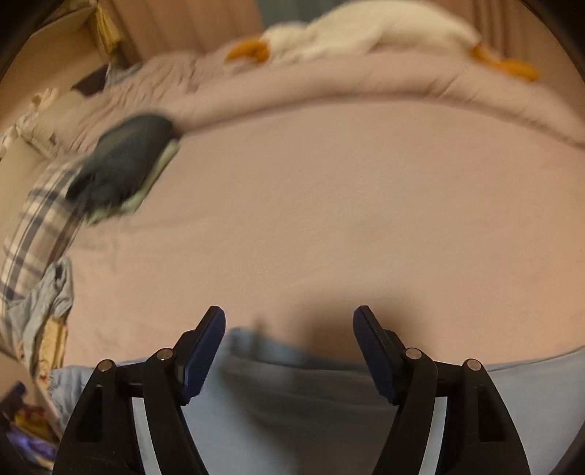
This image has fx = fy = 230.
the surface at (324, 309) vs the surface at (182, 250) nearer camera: the surface at (324, 309)
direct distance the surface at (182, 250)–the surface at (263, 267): 10.3 centimeters
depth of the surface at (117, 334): 19.1 centimeters
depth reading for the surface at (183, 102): 35.9 centimeters
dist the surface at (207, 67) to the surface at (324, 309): 91.0 centimeters
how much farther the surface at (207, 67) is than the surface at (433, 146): 37.2 centimeters
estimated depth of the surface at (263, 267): 19.0 centimeters
